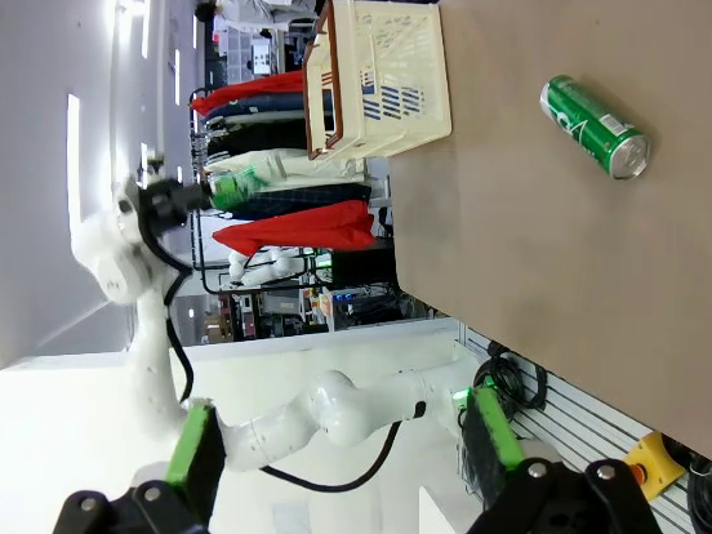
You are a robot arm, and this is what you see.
> Please tell me the depth of the can at pixel (235,182) as seen from the camera. In mm, please.
733 mm
> How far is point (18,44) from me, looking through this camera, in mm?
1939 mm
> depth of point (351,243)
In mm, please.
2142 mm
> is point (637,69) behind point (369,502) depth-wise
(Y/N)
N
